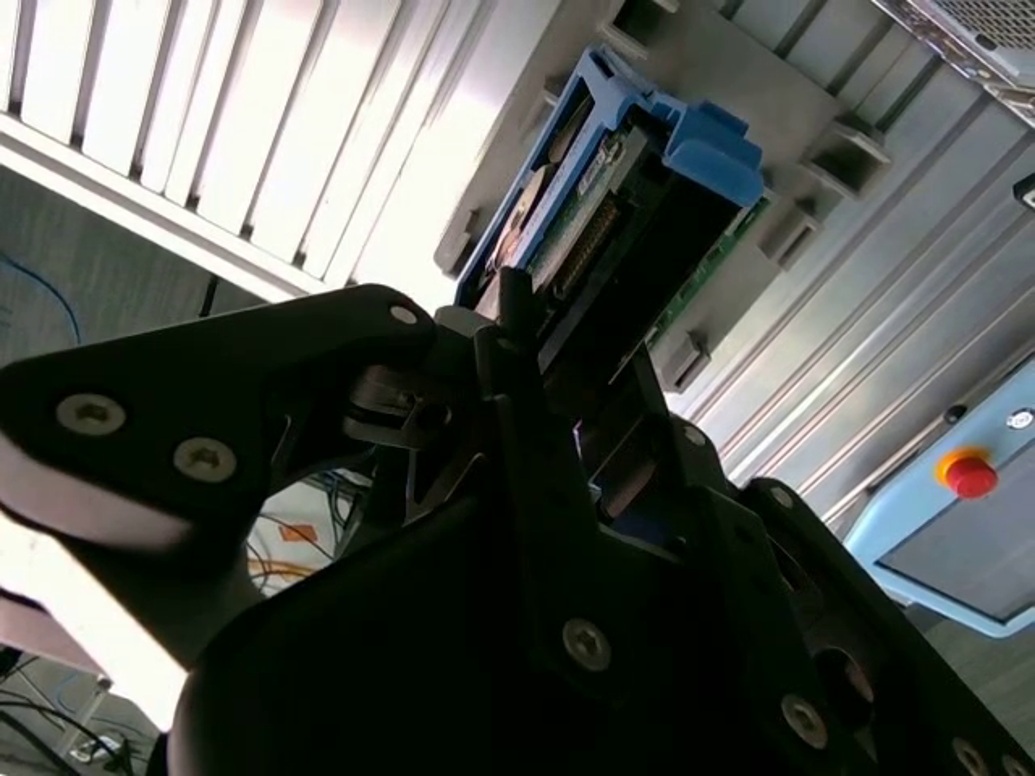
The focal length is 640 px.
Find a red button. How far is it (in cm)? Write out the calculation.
Pixel: (972, 477)
Edges: (971, 458), (971, 498)
Size in pixels = 498 − 458 = 40 px
True size ≈ 2.9 cm
Depth = focal length × true size ÷ size in pixels = 640 × 2.9 ÷ 40 = 46.4 cm
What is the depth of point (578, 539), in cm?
8.1
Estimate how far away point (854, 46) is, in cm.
36.3
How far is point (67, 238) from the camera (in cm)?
134.0
